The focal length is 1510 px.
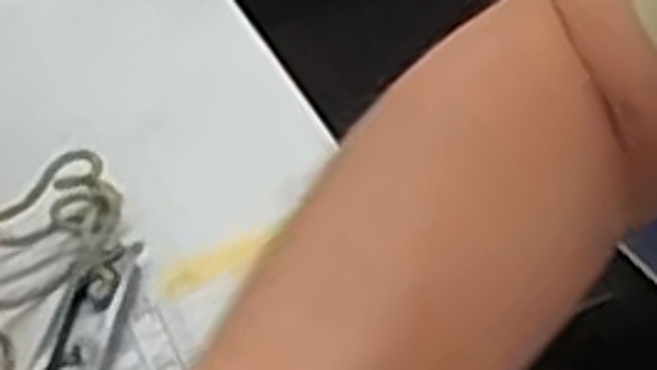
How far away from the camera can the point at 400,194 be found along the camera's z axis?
337mm

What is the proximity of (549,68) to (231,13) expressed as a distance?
24.8cm

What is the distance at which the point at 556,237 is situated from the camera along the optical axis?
357mm

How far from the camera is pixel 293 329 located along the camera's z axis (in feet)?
1.00

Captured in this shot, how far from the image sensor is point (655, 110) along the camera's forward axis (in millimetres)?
368

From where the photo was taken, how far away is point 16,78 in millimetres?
588

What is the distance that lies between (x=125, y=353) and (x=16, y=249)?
6.9 centimetres

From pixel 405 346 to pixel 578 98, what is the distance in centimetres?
8.3

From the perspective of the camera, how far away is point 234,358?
30.2 cm

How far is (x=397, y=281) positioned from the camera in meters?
0.32

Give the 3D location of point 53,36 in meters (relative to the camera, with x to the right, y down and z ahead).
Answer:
(-0.107, -0.058, 0.600)

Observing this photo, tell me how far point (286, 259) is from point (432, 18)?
1.49 m

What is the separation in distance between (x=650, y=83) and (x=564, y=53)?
0.02m

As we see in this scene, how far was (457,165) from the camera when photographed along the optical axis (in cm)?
34.5

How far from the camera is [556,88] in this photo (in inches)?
14.22

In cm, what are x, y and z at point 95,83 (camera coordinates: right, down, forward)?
(-8.7, -3.8, 57.6)

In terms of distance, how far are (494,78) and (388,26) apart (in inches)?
56.56

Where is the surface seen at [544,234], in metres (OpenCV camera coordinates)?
(0.051, 0.012, 0.356)
